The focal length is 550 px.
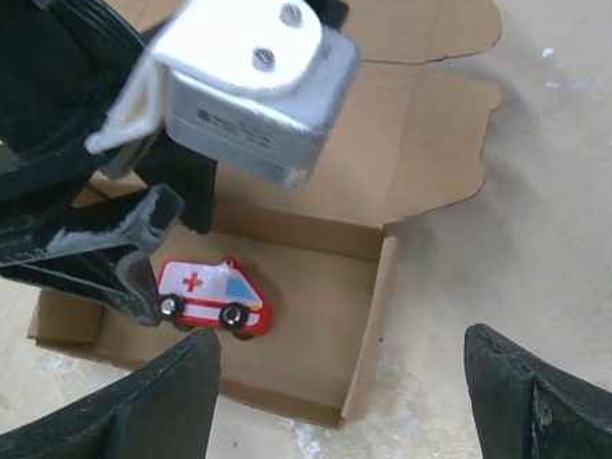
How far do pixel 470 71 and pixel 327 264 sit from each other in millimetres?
147

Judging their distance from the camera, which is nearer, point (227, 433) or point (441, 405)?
point (441, 405)

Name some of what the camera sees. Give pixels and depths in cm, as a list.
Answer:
- paper box (310, 323): 31.5 cm

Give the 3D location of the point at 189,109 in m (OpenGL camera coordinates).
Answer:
(-0.030, 0.031, -0.146)

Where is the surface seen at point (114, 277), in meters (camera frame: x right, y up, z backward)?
(-0.076, -0.020, -0.223)

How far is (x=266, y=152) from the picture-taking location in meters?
0.148

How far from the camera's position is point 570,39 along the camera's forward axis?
326mm

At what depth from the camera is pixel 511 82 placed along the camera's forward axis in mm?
327

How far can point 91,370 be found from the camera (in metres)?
0.340

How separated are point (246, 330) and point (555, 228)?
181mm

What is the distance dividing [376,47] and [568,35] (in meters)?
0.119

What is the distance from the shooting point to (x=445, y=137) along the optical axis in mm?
267

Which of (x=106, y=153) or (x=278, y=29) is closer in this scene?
(x=278, y=29)

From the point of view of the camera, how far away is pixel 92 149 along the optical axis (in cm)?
16.4

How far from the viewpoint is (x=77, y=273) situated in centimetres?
22.2

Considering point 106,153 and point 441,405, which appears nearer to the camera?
point 106,153

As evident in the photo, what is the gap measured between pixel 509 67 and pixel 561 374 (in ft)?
0.893

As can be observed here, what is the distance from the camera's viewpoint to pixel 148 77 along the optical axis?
145mm
